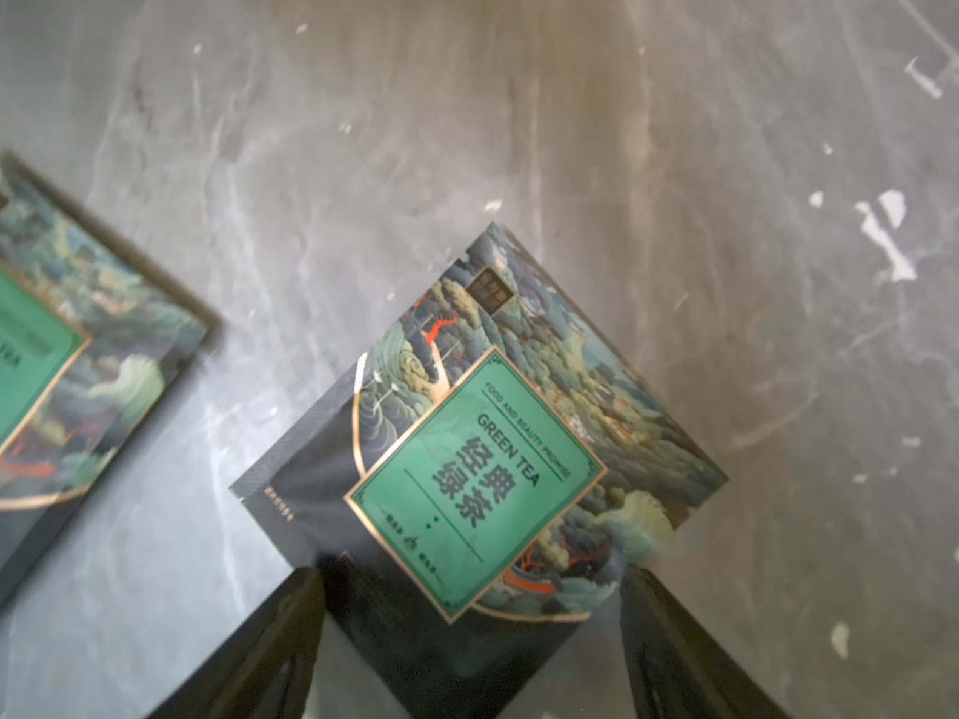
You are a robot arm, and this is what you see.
<question>fingertip offset to the green packet seen at (31,346) in gripper frame?
Options: left by 10.9 centimetres, up by 4.5 centimetres, forward by 2.8 centimetres | right by 10.9 centimetres, down by 4.5 centimetres, forward by 2.8 centimetres | right by 10.9 centimetres, up by 4.5 centimetres, forward by 2.8 centimetres | left by 10.9 centimetres, down by 4.5 centimetres, forward by 2.8 centimetres</question>
<answer>left by 10.9 centimetres, up by 4.5 centimetres, forward by 2.8 centimetres</answer>
<question>Estimate the vertical offset, in the gripper's frame, from the end-effector axis to the green label seen at (483,472).</question>
<answer>Up by 1.8 centimetres</answer>
<question>how much further does the gripper need to advance to be level with the green label seen at (483,472)</question>
<answer>1.7 centimetres</answer>
